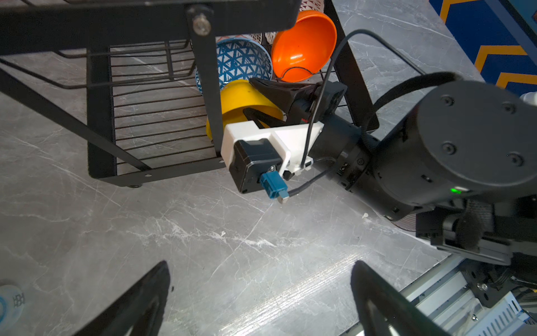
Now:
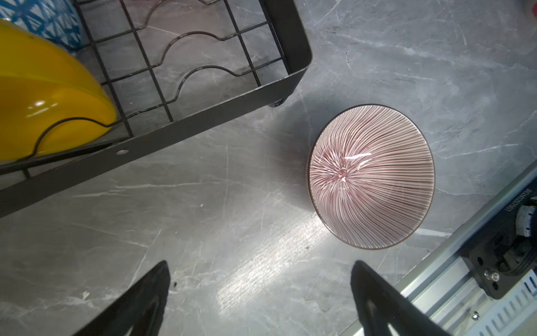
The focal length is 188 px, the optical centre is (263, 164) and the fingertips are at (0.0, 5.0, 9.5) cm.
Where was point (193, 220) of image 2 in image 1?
[291, 203]
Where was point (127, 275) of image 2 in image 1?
[249, 227]
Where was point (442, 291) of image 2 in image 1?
[445, 297]
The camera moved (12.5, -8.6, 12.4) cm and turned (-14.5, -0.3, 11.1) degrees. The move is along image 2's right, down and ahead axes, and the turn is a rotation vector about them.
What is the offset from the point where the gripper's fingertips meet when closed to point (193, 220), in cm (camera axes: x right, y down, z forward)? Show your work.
Same point in image 1: (291, 203)
Lens distortion: small
Corrected for the turn = (291, 203) rotated by (14.5, 0.3, -11.1) degrees = (294, 149)
Shift in x = 294 - 193 = 101 px
Pixels from centre = 294 - 263 = 31 px
Depth = (focal length * move right - pixels from centre * move ahead) / shift = (188 * 12.5 - 31 * 12.4) / 101 = (2350 - 384.4) / 101 = 1965.6 / 101 = 19.5 cm
Right of the camera: about -7.3 cm
Down from the camera: about 5.4 cm
Offset = (right, down, depth) - fingertips = (-7.3, 5.4, 19.5) - (0.0, 5.0, 9.5) = (-7.3, 0.4, 10.0) cm
Between the fingers? no
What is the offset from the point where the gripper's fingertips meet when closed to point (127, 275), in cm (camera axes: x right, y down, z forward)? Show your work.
Same point in image 1: (249, 227)
Lens distortion: small
Corrected for the turn = (249, 227) rotated by (14.5, 0.3, -11.1) degrees = (258, 179)
Shift in x = 258 - 127 = 131 px
Pixels from centre = 258 - 263 = -5 px
Depth = (focal length * move right - pixels from centre * move ahead) / shift = (188 * 12.5 - (-5) * 12.4) / 131 = (2350 - (-62)) / 131 = 2412 / 131 = 18.4 cm
Right of the camera: about -13.3 cm
Down from the camera: about 10.1 cm
Offset = (right, down, depth) - fingertips = (-13.3, 10.1, 18.4) - (0.0, 5.0, 9.5) = (-13.3, 5.1, 8.9) cm
Between the fingers? no
